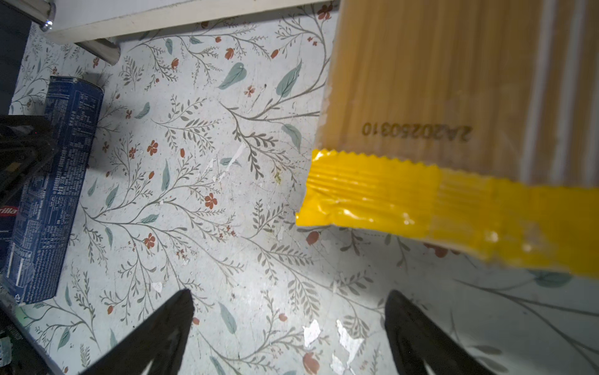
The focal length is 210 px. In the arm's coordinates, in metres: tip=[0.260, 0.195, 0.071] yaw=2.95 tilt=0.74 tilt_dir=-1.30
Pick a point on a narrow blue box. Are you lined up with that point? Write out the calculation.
Narrow blue box: at (73, 98)
Spot straight below the gripper: (323, 276)
Offset right in the picture ≈ -0.304 m
Offset up in the picture ≈ 0.176 m
Picture right, in the arm's axes = (cos(yaw), sin(yaw)) = (cos(2.95), sin(2.95)) = (-0.982, 0.190)
Picture up, in the arm's axes = (-sin(yaw), cos(yaw)) = (-0.190, -0.982)
Move = offset right * picture right + offset up * picture up = -0.304 * (-0.982, 0.190) + 0.176 * (-0.190, -0.982) = (0.265, -0.231) m
Target = tip + move = (0.260, 0.195) + (0.265, -0.231) = (0.525, -0.036) m
Distance to move = sqrt(0.265^2 + (-0.231)^2) = 0.352 m
Lined up (within 0.02 m)? 0.352 >= 0.02, so no
